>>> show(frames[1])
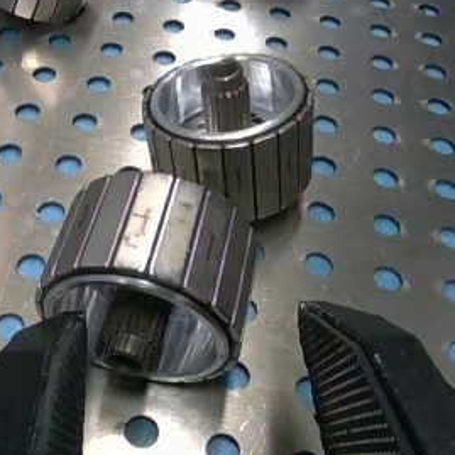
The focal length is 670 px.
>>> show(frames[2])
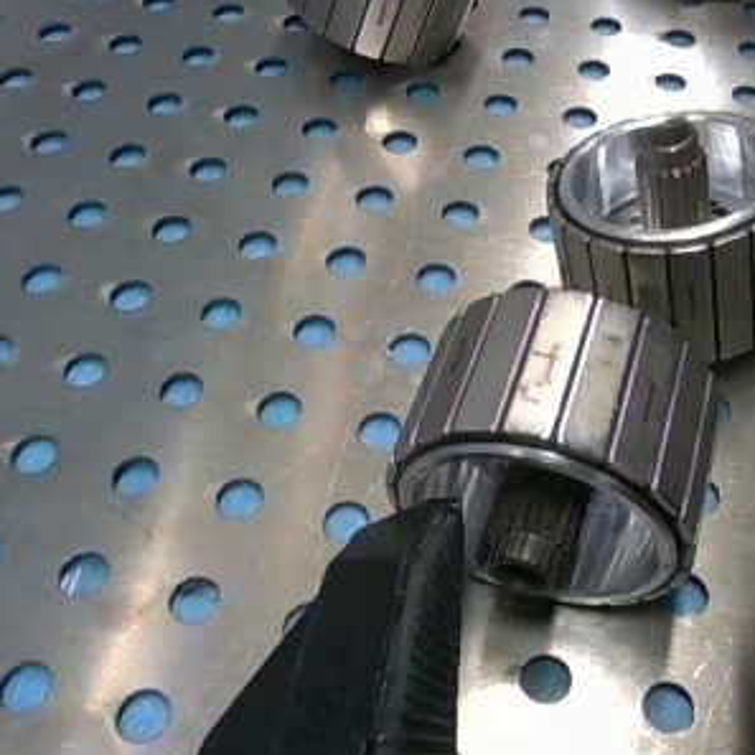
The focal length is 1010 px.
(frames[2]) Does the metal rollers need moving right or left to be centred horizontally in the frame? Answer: left
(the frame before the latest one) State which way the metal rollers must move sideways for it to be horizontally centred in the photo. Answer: right
